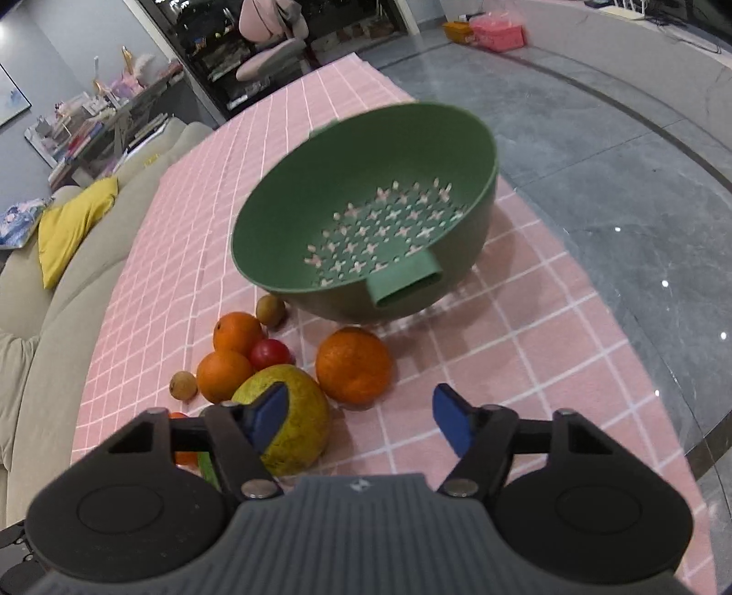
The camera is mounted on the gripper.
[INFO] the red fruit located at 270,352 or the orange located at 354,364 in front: The orange.
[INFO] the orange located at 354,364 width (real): 45 mm.
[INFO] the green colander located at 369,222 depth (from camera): 308 mm.
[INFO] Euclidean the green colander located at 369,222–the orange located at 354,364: 160 mm.
